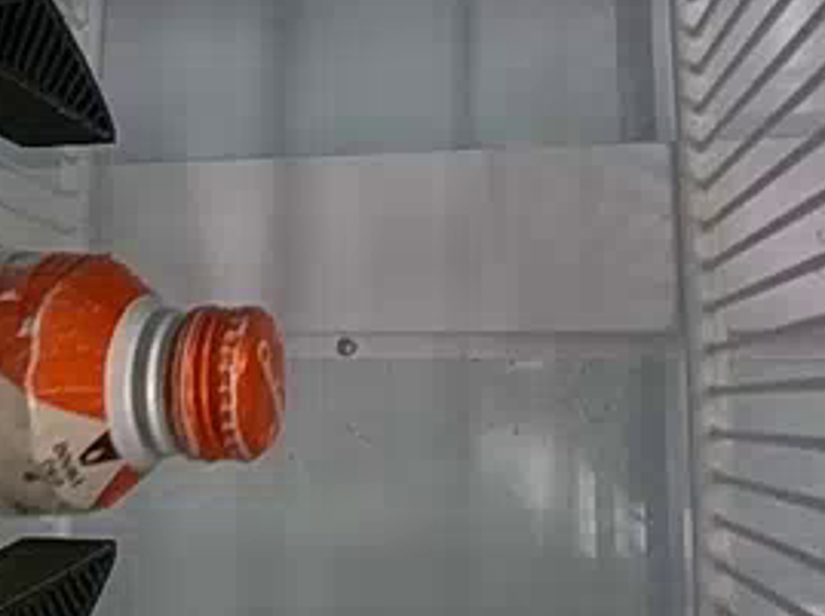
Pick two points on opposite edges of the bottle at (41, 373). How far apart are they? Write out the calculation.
Actual size ≈ 5.9 cm
Endpoints: (41, 252), (41, 513)
Size in the image = 513 - 252 = 261 px
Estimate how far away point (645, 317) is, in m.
0.287
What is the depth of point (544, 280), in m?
0.295
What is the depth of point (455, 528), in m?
0.300
